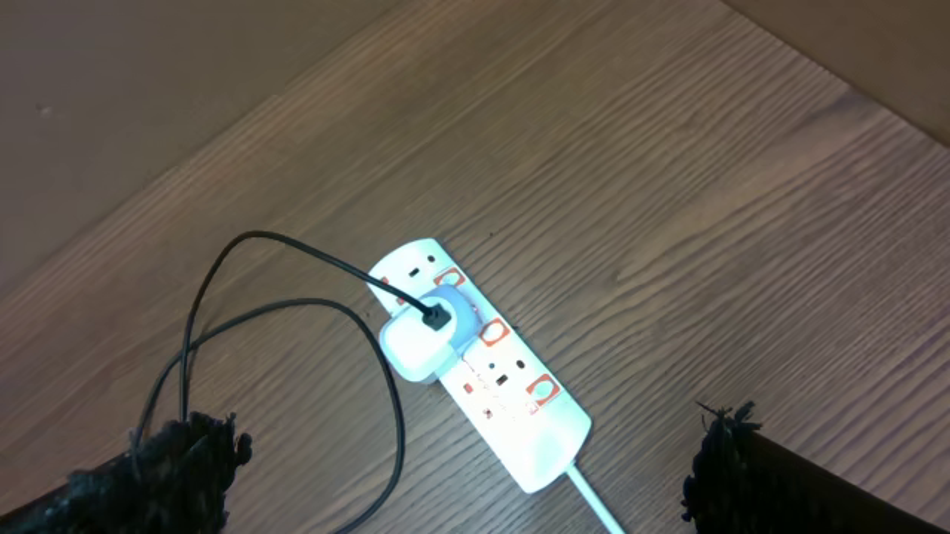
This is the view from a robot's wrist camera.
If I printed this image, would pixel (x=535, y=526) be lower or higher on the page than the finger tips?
lower
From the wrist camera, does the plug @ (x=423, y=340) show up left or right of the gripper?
left
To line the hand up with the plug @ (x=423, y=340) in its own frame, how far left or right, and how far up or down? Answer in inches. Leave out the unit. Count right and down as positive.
(-1.3, 4.4)
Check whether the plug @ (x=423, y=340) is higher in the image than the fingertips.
yes
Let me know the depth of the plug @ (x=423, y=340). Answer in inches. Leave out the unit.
12.8
